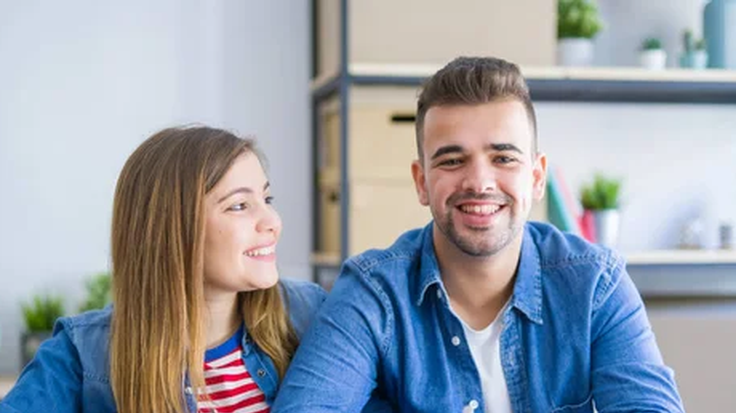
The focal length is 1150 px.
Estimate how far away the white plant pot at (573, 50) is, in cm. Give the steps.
Edge pixels: (556, 52), (594, 52)
Real size ≈ 10.0 cm
Size in the image = 594 - 556 = 38 px
Distance from the camera = focal length * real size / size in the image = 1150 * 10.0 / 38 = 302.6 cm
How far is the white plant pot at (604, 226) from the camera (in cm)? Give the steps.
Edge pixels: (611, 208), (611, 248)
Real size ≈ 10.7 cm
Size in the image = 248 - 208 = 40 px
Distance from the camera = focal length * real size / size in the image = 1150 * 10.7 / 40 = 307.6 cm
